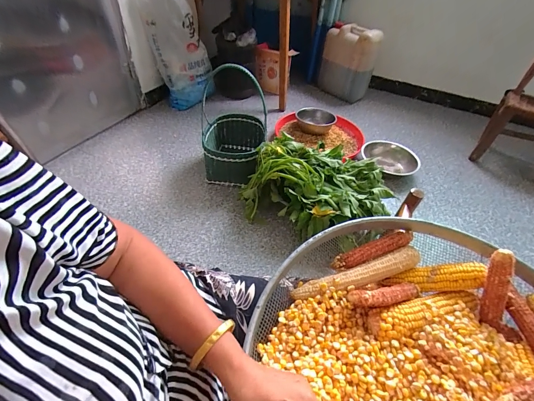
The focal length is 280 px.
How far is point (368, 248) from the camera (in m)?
0.47
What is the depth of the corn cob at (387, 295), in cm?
44.3
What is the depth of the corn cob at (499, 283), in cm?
42.2
